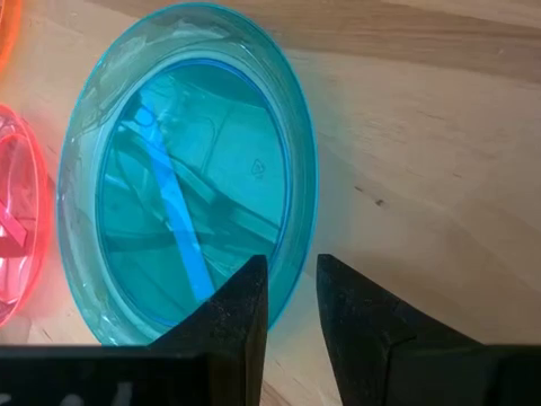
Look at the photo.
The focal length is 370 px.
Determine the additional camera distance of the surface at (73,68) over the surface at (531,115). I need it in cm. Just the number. 12
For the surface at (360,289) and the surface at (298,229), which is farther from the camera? surface at (298,229)
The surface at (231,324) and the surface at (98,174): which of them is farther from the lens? surface at (98,174)
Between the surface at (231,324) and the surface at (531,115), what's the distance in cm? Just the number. 9
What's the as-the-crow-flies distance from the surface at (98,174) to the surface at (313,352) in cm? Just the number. 14
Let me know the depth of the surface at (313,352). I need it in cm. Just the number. 12
